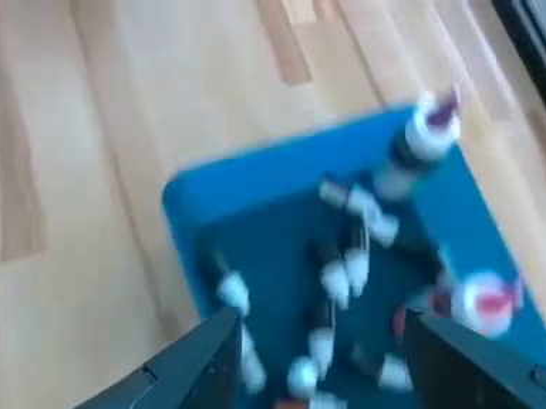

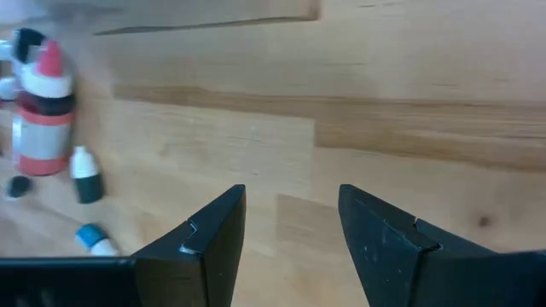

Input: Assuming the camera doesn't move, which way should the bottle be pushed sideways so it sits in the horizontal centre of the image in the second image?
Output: right
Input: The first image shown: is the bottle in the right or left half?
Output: right
